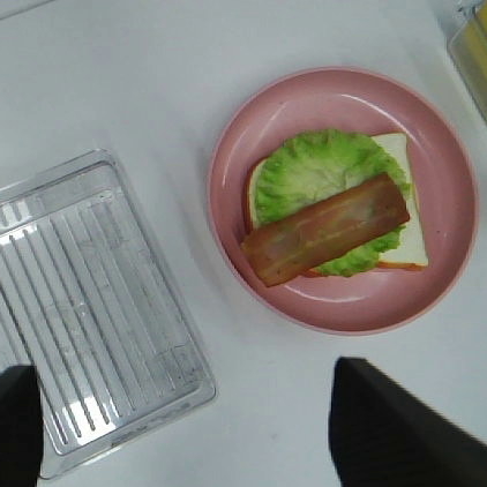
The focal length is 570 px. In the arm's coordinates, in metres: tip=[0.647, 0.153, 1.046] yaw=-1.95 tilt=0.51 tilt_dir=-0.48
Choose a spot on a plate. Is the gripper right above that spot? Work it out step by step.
Plate: at (347, 98)
Where the gripper would land: (149, 354)
Error right in the picture ≈ 0.157 m
Error up in the picture ≈ 0.207 m
Picture right, in the arm's axes = (cos(yaw), sin(yaw)) = (cos(-1.95), sin(-1.95)) = (-0.370, -0.929)
Picture up, in the arm's axes = (-sin(yaw), cos(yaw)) = (0.929, -0.370)
Move = error right · picture right + error up · picture up = 0.157 · (-0.370, -0.929) + 0.207 · (0.929, -0.370) = (0.134, -0.222) m
New position = tip + move = (0.647, 0.153) + (0.134, -0.222) = (0.781, -0.069) m
Length of the move = √(0.134² + (-0.222)²) = 0.259 m
Lined up (within 0.02 m)? 0.259 ≥ 0.02, so no
